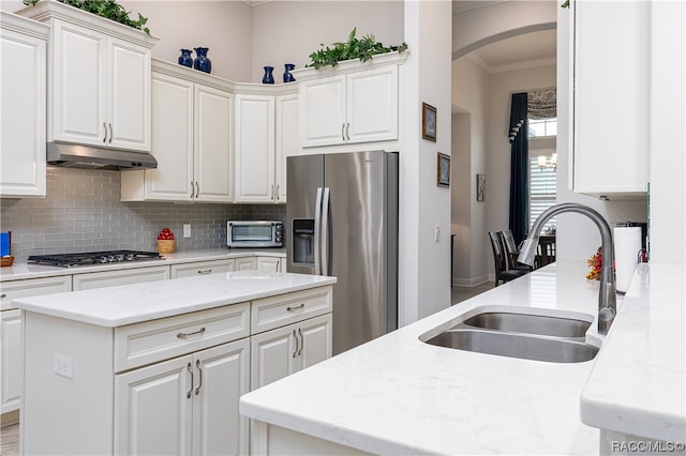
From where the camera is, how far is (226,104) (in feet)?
15.8

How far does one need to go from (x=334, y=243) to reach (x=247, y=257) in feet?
3.38

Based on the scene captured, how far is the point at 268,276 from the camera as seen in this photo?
8.97ft

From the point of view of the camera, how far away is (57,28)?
335 cm

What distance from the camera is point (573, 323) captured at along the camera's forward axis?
72.3 inches

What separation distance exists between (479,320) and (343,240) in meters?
2.11

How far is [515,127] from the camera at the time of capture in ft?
29.1

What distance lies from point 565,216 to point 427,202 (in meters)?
1.09

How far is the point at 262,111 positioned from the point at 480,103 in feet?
16.7

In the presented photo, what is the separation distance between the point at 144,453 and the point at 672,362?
5.85 ft

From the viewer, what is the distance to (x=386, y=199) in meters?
3.86

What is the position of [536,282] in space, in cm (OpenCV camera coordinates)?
(99, 28, 258)

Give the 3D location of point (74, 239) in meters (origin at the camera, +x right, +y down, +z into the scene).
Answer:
(-2.07, 0.09, 3.88)

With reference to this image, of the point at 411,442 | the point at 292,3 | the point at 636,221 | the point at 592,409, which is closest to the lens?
the point at 592,409

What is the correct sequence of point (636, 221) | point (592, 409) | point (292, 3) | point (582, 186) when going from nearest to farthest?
point (592, 409), point (582, 186), point (636, 221), point (292, 3)

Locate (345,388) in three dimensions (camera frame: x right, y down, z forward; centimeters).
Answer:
(1, 32, 101)

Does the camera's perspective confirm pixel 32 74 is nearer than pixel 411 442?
No

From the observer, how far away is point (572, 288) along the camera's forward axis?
2.38 metres

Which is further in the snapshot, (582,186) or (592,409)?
(582,186)

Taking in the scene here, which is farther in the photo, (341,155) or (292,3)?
(292,3)

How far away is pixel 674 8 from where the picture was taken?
177cm

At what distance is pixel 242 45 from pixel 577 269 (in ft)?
13.7

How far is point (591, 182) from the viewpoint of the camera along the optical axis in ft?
7.02
